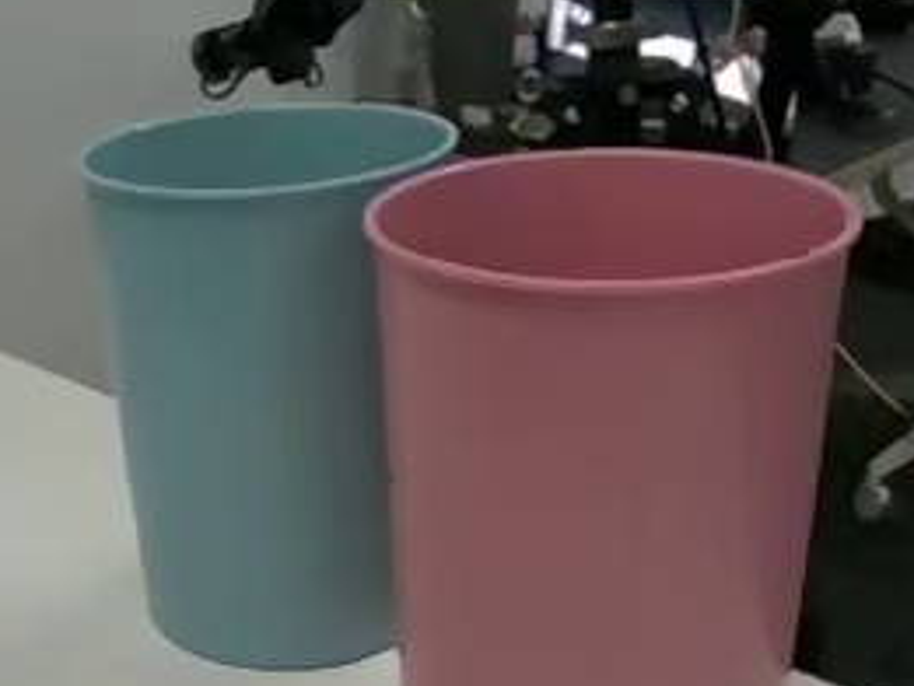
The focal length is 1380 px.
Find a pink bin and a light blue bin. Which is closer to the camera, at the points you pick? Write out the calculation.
Pink bin: pixel (604, 432), depth ≈ 41.9 cm
Light blue bin: pixel (236, 285), depth ≈ 53.7 cm
Comparison: 41.9 < 53.7
Closer: pink bin
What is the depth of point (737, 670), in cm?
47.4
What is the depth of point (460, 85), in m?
2.126
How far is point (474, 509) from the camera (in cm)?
45.6
